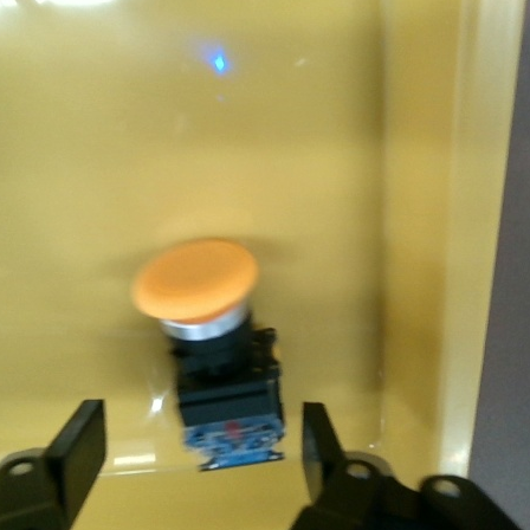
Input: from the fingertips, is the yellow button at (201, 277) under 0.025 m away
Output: No
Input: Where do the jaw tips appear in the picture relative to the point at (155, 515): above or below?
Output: Above
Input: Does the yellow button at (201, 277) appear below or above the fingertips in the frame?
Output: Above
